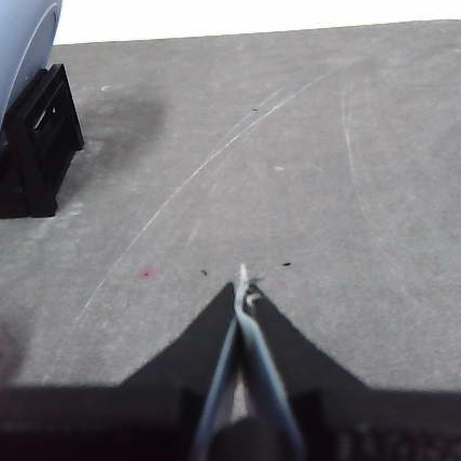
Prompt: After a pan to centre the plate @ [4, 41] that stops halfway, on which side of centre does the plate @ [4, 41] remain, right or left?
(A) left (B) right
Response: A

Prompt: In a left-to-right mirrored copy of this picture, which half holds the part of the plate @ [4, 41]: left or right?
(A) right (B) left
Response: A

